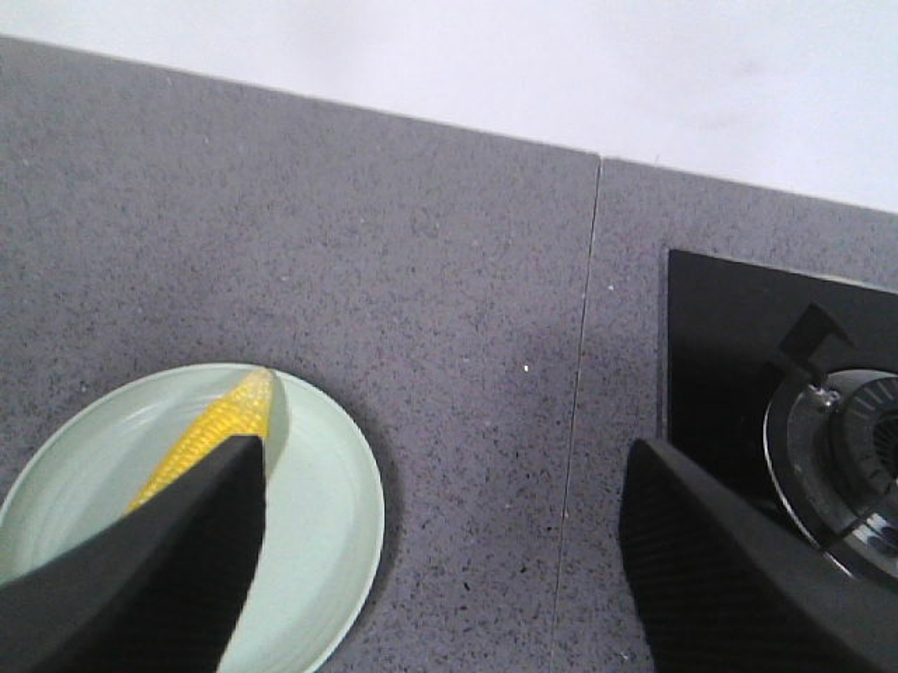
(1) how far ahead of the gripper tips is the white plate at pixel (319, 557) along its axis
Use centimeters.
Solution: Around 19.2 centimeters to go.
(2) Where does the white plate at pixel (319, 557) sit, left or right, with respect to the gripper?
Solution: From what I can see, left.
